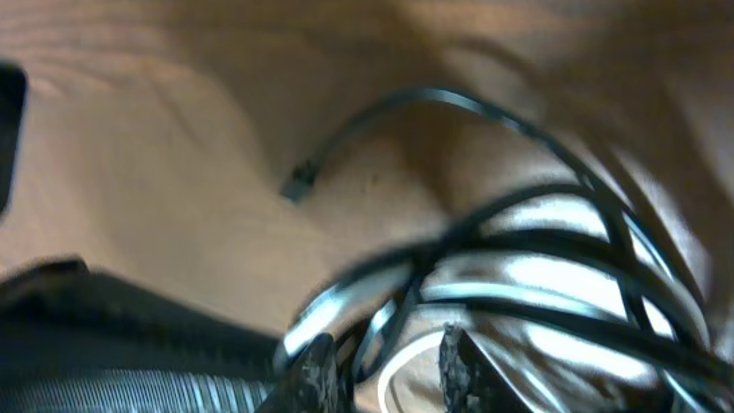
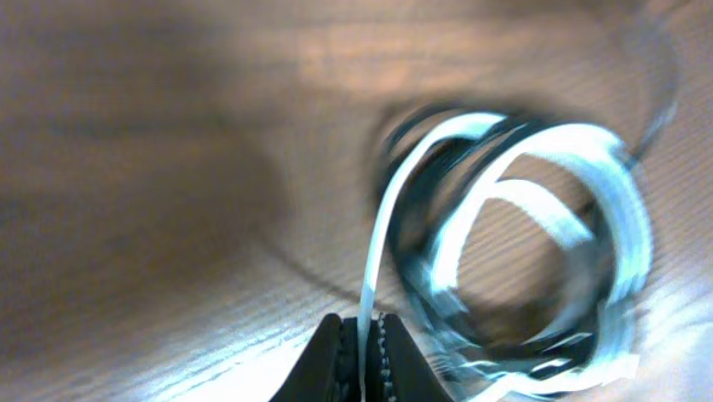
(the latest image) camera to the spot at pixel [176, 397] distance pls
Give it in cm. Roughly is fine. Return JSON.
{"result_cm": 11}
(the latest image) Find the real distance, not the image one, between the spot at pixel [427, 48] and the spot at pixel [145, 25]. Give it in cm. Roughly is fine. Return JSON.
{"result_cm": 10}
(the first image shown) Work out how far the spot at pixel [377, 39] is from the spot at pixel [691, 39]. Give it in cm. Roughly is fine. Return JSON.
{"result_cm": 10}
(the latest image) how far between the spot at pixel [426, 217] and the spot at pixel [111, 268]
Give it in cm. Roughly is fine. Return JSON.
{"result_cm": 10}
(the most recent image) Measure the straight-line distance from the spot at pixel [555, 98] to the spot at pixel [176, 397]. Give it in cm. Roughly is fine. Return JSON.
{"result_cm": 19}
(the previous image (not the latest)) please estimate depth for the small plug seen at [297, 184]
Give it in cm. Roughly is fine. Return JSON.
{"result_cm": 20}
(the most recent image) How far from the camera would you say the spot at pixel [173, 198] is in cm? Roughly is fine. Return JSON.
{"result_cm": 12}
